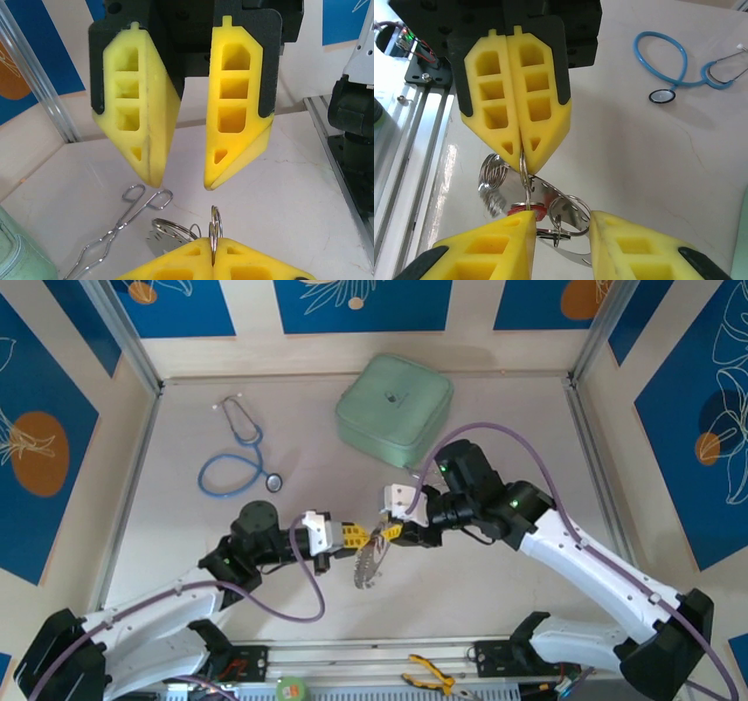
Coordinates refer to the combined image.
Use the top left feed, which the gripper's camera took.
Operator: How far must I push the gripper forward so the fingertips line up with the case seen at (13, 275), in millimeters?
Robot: 136 millimeters
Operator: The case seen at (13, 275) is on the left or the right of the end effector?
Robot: Left
